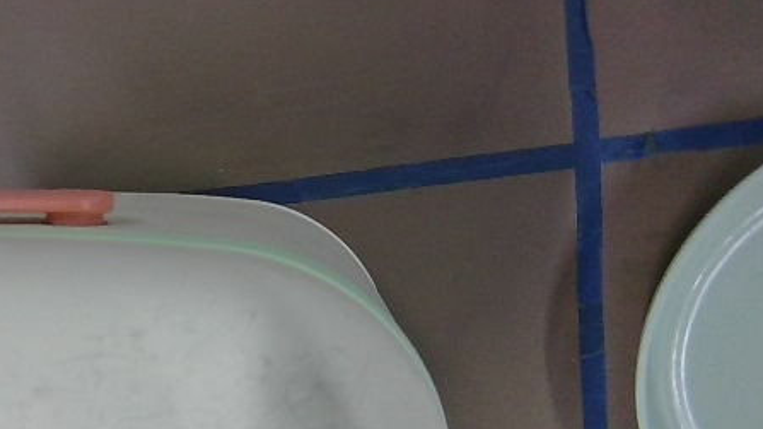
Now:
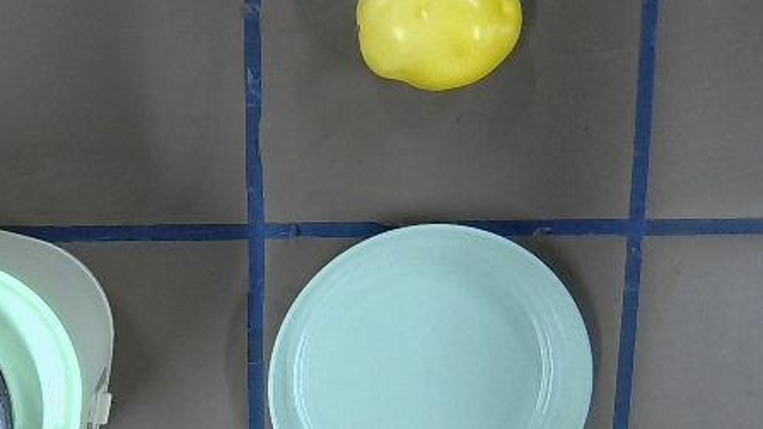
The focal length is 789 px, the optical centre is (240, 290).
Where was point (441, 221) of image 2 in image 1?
out of view
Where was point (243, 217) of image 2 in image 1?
[565, 134]
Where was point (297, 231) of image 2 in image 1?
[655, 145]
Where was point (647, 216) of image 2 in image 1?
out of view
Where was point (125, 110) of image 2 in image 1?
out of view
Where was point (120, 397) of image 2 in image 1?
hidden
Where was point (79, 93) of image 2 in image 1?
out of view
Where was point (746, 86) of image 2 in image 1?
out of view
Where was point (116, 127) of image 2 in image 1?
[357, 16]
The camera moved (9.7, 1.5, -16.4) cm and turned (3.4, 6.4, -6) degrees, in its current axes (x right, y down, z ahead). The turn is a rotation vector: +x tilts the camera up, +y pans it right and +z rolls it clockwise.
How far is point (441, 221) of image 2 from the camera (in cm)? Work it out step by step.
Same point in image 1: out of view, so can't triangulate
Depth by eye ~ 49.8 cm
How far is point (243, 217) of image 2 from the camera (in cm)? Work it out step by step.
Same point in image 1: (565, 134)
Lens distortion: small
With the camera's turn undone = (565, 134) rotated by (-3.4, -6.4, 6) degrees = (475, 216)
Parallax in x = 475 - 243 = 232 px
Pixels from centre = 475 - 240 = 235 px
Depth = (focal length * move right - pixels from centre * move ahead) / parallax = (789 * 9.7 - 235 * (-16.4)) / 232 = (7653.3 - (-3854)) / 232 = 11507.3 / 232 = 49.6 cm
